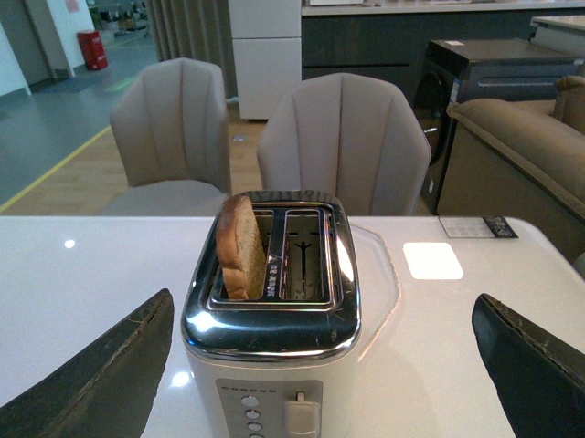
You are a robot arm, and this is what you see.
> What distance is the bread from the camera at, in millimeters?
Approximately 329 millimetres
> Point to a sofa, then give the depth in millimeters.
(520, 154), 1224 millimetres
> Give a pixel on a toaster, and its distance along the optical axis in millimeters.
(274, 359), 268 millimetres
